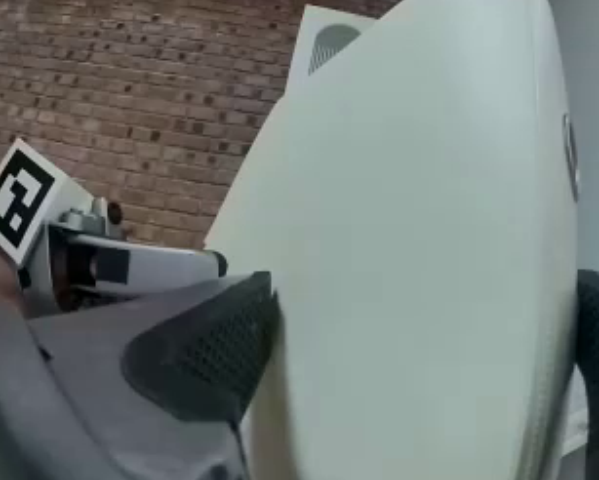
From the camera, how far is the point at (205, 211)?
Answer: 46.6 in.
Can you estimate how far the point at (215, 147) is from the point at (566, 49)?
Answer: 63.7 in.
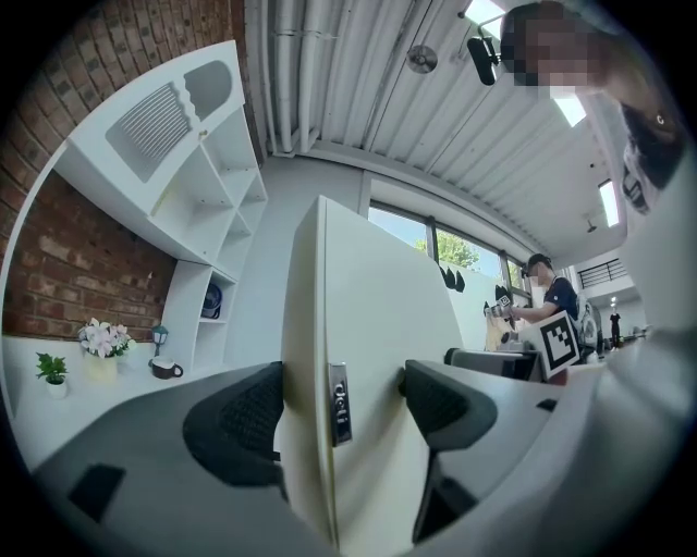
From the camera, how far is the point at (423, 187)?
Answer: 64.5 in.
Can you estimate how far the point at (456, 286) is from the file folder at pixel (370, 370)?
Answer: 84.0 in.
